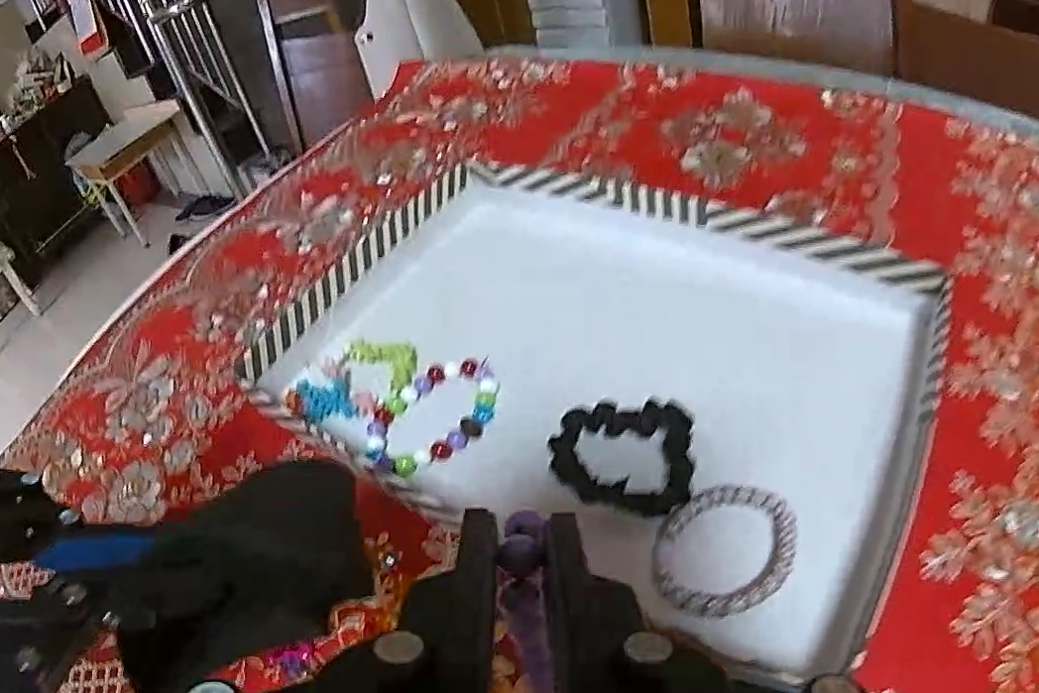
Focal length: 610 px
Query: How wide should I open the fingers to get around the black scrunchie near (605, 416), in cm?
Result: 6.3
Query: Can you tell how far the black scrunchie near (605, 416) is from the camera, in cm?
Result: 27.9
